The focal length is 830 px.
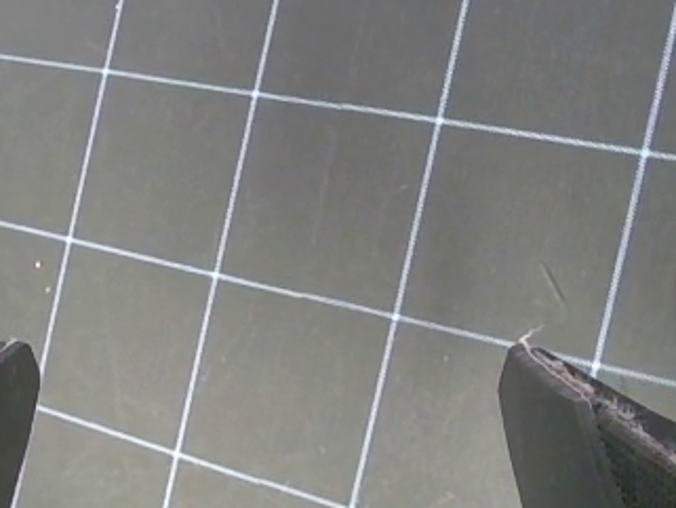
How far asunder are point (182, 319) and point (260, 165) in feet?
0.334

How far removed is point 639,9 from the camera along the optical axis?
425mm

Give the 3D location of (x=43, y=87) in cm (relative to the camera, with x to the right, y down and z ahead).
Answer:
(-19.1, -10.8, 52.2)

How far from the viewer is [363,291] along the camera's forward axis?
1.493ft

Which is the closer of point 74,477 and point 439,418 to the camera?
point 439,418

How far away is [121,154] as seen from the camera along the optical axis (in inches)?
19.79

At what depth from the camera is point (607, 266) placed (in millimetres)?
421

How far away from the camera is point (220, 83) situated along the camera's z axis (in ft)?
1.598

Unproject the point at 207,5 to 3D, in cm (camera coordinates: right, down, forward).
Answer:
(-7.9, -14.9, 49.3)

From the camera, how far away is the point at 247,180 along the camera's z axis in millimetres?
478

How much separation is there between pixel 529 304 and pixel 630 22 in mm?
151

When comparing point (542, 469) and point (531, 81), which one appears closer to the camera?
point (542, 469)

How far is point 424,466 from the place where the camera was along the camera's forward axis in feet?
1.445

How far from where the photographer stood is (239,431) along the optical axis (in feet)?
1.544

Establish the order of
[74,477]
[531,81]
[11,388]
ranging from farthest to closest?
[74,477]
[531,81]
[11,388]

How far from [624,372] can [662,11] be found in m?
0.180

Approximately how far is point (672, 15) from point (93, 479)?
1.357 feet

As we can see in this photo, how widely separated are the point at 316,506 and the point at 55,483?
171 millimetres

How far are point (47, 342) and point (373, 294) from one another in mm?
213

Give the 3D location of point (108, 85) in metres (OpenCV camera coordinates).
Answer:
(-0.144, -0.105, 0.508)

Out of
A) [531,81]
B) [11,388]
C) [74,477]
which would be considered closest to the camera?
[11,388]

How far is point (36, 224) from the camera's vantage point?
0.517 m
